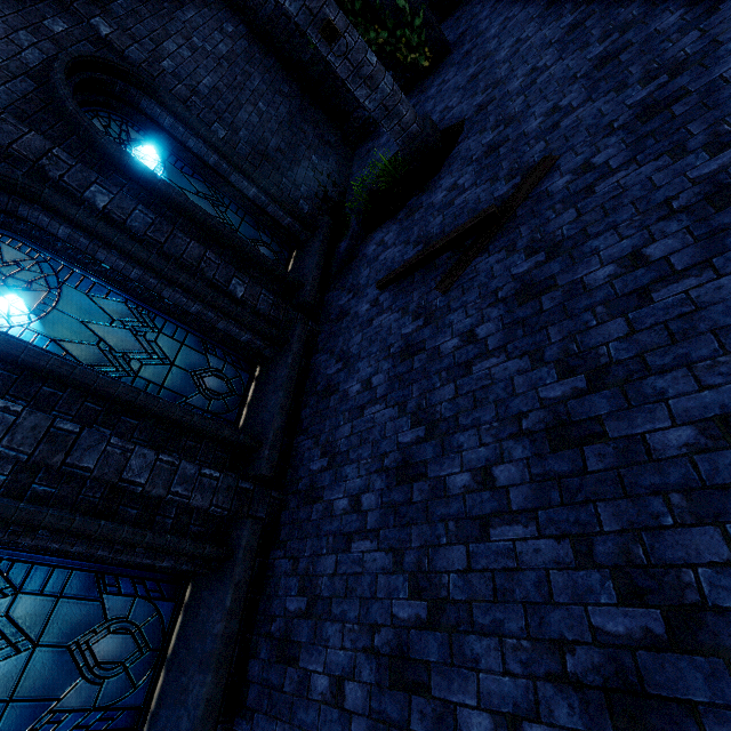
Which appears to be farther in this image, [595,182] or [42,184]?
[42,184]

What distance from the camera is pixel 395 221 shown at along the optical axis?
6484 mm

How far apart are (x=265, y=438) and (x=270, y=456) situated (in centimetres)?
26

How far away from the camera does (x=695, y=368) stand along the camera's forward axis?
90.8 inches

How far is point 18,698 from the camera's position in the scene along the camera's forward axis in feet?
9.77

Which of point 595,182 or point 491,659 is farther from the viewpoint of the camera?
point 595,182

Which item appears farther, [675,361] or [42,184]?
[42,184]

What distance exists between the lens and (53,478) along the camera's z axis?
3.32 metres

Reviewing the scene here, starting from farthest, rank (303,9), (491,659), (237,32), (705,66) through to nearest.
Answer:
(237,32) → (303,9) → (705,66) → (491,659)

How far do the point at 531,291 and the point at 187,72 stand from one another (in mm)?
7406

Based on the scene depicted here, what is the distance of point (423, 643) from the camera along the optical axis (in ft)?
8.83

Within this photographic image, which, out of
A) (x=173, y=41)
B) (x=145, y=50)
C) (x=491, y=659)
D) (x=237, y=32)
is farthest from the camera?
(x=237, y=32)

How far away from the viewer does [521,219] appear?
4.13 meters

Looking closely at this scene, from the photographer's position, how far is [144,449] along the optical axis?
388cm

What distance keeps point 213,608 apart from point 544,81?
7.79 m

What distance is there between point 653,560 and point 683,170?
3029 mm

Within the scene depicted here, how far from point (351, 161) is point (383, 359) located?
7.89 meters

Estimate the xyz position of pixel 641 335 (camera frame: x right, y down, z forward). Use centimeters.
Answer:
(198, -22, 263)

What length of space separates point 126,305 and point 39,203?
52.0 inches

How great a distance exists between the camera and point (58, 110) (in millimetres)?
4598

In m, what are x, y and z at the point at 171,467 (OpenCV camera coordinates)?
(-2.12, 1.12, 4.00)

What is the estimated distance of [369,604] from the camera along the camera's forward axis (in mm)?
3168

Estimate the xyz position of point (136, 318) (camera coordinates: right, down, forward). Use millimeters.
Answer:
(-2993, -620, 4777)
